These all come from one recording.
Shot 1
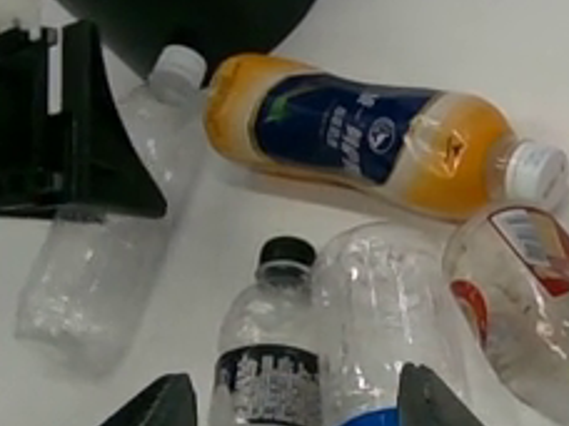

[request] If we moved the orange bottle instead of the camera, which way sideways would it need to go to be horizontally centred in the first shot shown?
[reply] Left
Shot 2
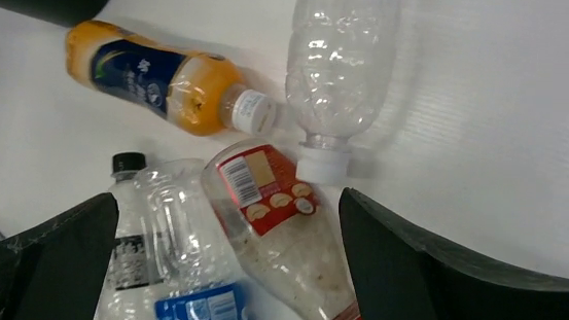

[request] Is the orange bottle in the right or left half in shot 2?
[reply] Left
